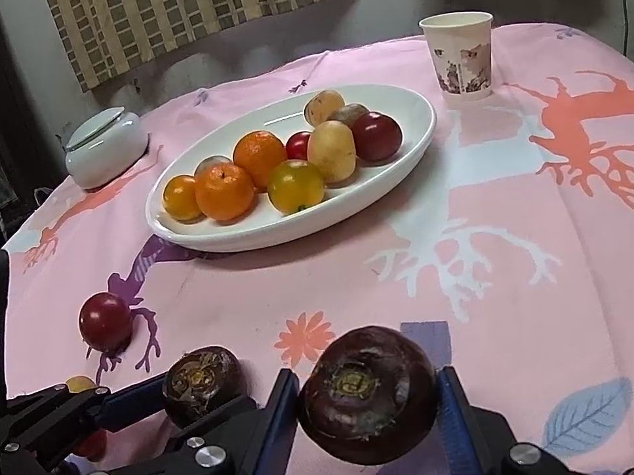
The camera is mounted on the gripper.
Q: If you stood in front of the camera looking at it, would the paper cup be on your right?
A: no
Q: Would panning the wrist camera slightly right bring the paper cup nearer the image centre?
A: yes
